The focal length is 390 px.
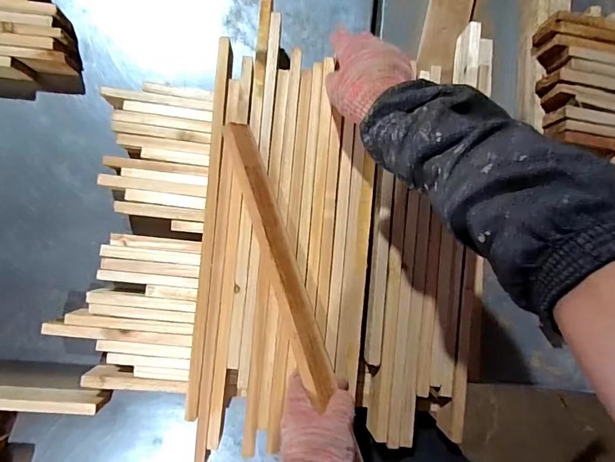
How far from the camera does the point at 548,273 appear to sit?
0.841 ft

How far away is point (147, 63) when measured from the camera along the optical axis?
60.1 cm

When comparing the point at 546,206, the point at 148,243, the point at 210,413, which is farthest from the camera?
the point at 148,243

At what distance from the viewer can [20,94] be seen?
1.939ft

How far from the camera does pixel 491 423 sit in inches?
50.44

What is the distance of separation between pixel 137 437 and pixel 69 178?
39.8cm

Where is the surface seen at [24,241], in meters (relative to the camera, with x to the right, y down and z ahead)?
(-0.423, 0.016, 0.566)

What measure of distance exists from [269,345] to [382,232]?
0.680 ft

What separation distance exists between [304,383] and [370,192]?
0.250m

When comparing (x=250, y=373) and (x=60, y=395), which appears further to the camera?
(x=60, y=395)

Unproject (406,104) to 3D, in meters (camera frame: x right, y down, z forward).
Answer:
(0.092, -0.118, 0.368)

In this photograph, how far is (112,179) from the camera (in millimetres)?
536

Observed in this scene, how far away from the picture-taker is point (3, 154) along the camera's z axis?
0.573m

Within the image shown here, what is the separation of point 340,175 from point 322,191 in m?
0.031

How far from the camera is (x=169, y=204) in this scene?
543 mm

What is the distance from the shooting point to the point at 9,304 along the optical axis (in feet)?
1.806

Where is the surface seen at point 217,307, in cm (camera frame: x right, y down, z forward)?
(-11.5, 9.8, 49.2)

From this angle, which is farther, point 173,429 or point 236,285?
point 173,429

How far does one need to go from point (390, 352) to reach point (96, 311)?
1.315 ft

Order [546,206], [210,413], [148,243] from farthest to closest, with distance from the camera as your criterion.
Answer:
1. [148,243]
2. [210,413]
3. [546,206]

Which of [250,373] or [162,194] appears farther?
[162,194]

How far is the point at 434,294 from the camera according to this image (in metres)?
0.516

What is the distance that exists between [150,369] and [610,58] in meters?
0.790
